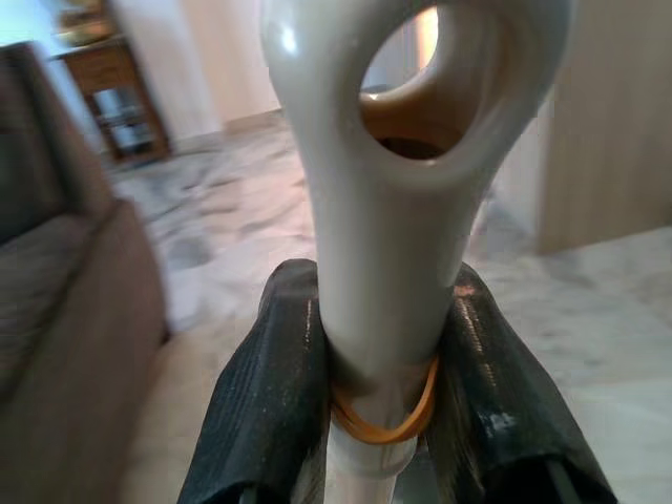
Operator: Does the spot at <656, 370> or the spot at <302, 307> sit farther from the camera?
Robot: I'd go with the spot at <656, 370>.
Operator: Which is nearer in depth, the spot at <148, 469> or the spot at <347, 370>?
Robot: The spot at <347, 370>.
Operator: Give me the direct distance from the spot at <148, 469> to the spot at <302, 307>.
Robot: Somewhere around 109.2 cm.
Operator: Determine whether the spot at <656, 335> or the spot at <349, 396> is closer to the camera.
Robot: the spot at <349, 396>
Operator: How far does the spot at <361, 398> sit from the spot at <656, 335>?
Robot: Roughly 117.5 cm.
